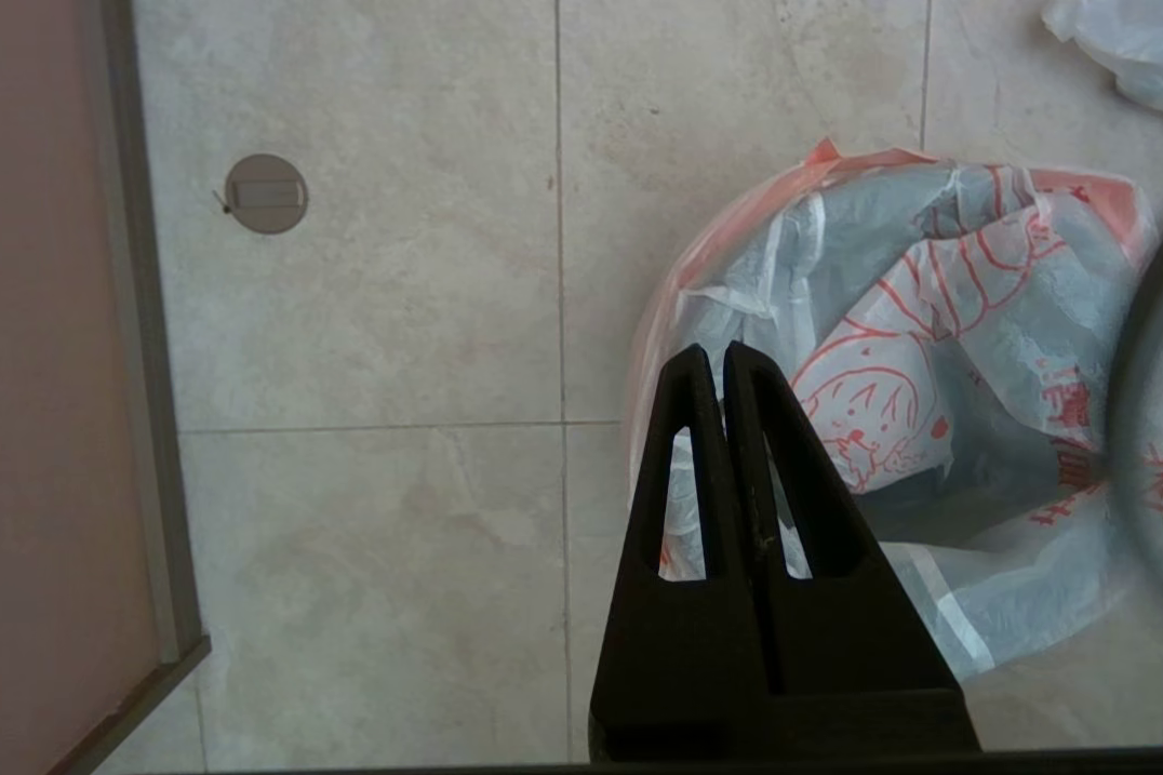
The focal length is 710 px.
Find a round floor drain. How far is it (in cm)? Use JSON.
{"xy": [267, 196], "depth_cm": 54.3}
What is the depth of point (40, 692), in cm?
42.2
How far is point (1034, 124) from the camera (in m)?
0.611
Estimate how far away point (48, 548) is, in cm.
42.8
